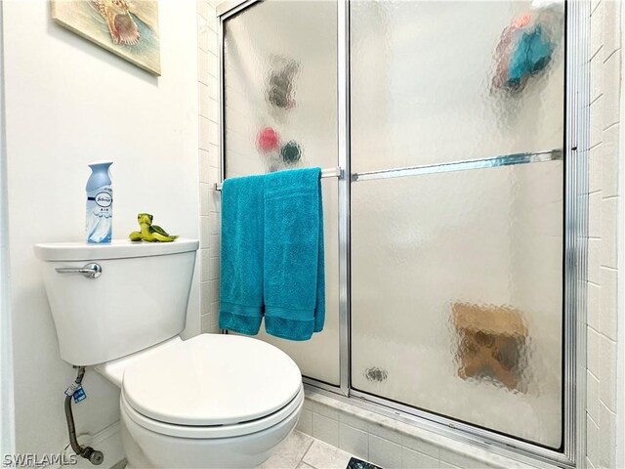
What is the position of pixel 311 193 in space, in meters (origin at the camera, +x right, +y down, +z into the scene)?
(-0.01, -0.14, 1.01)

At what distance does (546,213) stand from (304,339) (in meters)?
0.84

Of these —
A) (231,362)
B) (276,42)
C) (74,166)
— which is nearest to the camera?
(231,362)

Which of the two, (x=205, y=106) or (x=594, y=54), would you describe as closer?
(x=594, y=54)

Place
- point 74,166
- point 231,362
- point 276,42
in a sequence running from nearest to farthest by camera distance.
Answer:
point 231,362 < point 74,166 < point 276,42

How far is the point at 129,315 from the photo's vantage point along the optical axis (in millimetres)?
800

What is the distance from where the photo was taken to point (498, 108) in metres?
0.87

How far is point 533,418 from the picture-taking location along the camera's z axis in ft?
2.73

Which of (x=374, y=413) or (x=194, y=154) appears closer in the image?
(x=374, y=413)

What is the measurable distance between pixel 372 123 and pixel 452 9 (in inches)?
16.2

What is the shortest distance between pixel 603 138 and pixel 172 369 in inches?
46.2

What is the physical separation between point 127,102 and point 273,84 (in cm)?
56

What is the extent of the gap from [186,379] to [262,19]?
1394 millimetres

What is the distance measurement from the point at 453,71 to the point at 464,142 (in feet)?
0.75

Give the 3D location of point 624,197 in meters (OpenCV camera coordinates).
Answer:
(0.66, -0.08, 0.61)

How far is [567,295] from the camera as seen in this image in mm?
787

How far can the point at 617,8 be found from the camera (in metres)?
0.64

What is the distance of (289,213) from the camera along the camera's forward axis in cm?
104

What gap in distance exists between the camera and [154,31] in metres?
1.07

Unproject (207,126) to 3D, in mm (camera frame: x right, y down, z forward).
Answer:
(-476, -489, 1311)

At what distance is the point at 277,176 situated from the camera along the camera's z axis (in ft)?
3.55

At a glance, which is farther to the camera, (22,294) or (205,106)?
(205,106)

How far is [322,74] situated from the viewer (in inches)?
44.0
